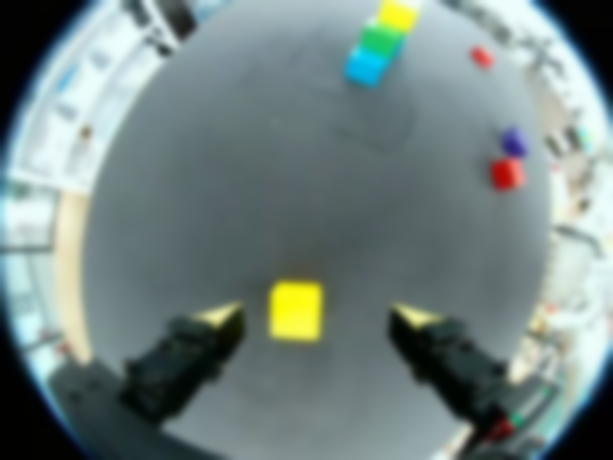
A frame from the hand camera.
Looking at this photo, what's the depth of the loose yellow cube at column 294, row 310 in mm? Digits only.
112
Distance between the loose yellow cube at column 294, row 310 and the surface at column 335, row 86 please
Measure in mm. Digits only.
188
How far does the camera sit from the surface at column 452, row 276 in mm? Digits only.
146
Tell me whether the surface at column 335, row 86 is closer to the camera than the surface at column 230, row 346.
no
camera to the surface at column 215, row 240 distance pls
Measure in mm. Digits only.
141
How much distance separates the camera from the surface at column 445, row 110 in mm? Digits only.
152
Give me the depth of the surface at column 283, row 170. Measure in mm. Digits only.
145
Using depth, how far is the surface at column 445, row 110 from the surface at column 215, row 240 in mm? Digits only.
256
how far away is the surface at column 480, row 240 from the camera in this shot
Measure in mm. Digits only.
148
